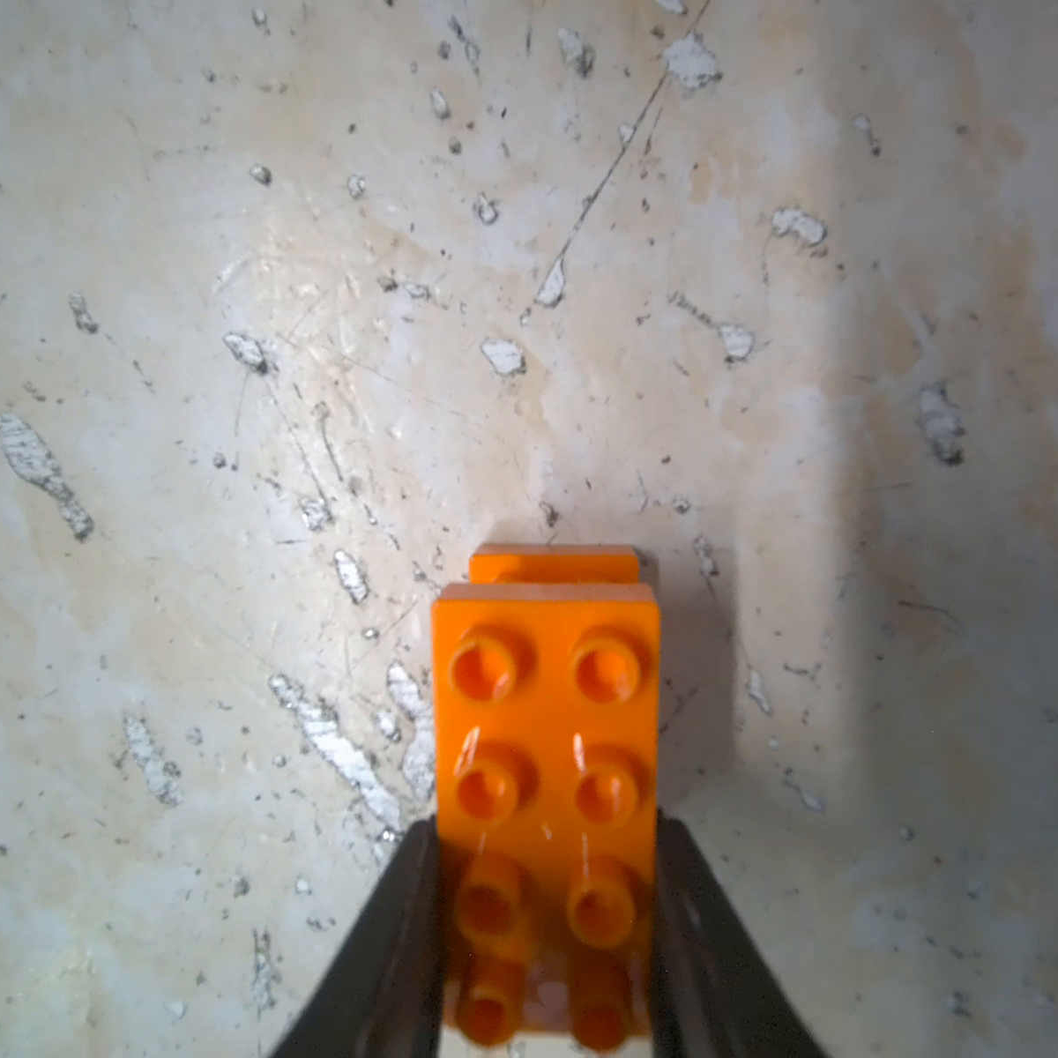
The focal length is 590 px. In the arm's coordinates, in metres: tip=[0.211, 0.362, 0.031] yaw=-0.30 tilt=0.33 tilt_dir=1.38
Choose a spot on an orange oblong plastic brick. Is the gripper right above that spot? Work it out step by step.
Orange oblong plastic brick: at (545, 760)
Where the gripper would land: (527, 856)
Offset right in the picture ≈ 0.002 m
Offset up in the picture ≈ 0.023 m
Picture right, in the arm's axes = (cos(yaw), sin(yaw)) = (cos(-0.30), sin(-0.30)) = (0.955, -0.296)
Picture up, in the arm's axes = (-sin(yaw), cos(yaw)) = (0.296, 0.955)
Move = offset right × picture right + offset up × picture up = 0.002 × (0.955, -0.296) + 0.023 × (0.296, 0.955) = (0.009, 0.021) m
Target = tip + move = (0.211, 0.362) + (0.009, 0.021) = (0.220, 0.383) m
Distance to move = √(0.009² + 0.021²) = 0.023 m
Lined up (within 0.02 m)? 0.023 ≥ 0.02, so no
